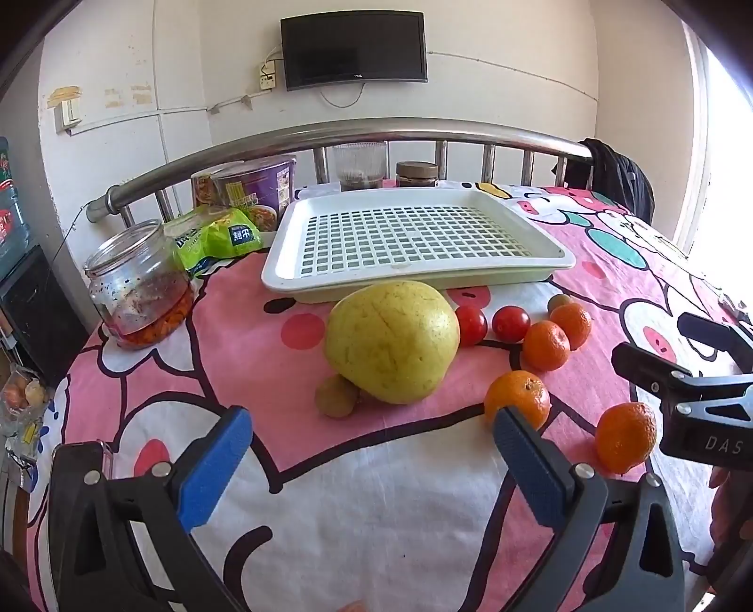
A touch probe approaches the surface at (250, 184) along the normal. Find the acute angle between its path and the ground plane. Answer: 7 deg
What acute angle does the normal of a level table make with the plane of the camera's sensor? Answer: 38 deg
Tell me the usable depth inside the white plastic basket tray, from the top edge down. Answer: 27 millimetres
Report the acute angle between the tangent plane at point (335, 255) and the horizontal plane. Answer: 0 deg
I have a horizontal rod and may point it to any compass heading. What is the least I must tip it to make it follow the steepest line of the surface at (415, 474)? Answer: 0 deg
